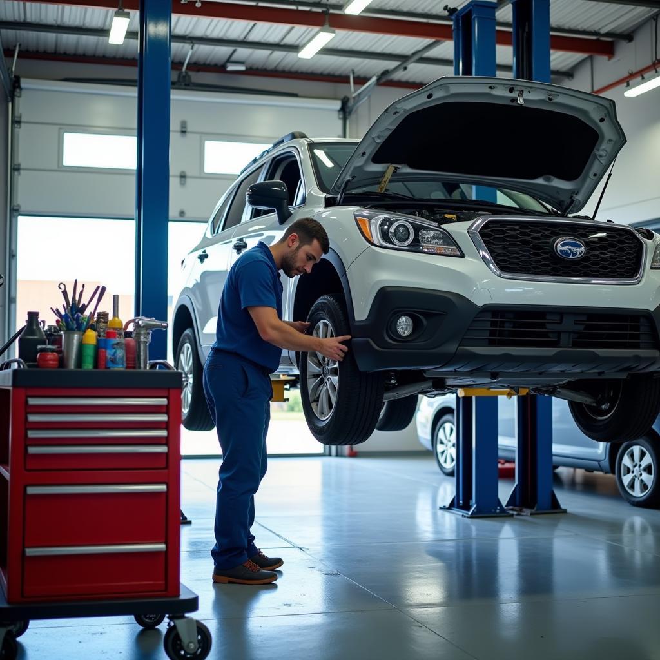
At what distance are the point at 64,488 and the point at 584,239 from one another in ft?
7.79

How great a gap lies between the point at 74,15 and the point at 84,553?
9.22m

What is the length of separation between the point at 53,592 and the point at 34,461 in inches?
16.5

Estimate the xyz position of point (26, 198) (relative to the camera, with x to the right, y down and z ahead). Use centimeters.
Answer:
(-397, -171, 1100)

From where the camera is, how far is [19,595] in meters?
2.65

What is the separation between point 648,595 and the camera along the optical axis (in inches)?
155

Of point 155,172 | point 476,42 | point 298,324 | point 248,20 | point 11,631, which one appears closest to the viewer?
point 11,631

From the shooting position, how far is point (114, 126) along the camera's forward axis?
11297mm

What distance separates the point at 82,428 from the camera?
2740 mm

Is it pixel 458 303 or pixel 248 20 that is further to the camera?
pixel 248 20

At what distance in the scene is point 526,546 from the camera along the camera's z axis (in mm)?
5215

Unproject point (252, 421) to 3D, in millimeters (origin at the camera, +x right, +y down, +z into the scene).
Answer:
(-361, 423, 3912)

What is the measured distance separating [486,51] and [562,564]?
3.86 m

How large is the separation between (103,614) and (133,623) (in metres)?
0.77

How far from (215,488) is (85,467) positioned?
18.5 ft

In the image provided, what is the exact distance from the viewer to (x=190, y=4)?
988cm

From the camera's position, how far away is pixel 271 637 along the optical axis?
10.5 feet

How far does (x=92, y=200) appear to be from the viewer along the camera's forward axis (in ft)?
36.9

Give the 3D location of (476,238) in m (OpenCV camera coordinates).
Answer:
(0.61, -0.38, 3.49)

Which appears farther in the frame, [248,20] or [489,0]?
[248,20]

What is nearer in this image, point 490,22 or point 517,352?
point 517,352

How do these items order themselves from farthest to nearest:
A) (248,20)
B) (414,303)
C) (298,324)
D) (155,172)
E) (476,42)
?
(248,20) → (476,42) → (155,172) → (298,324) → (414,303)

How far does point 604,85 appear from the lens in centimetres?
1201
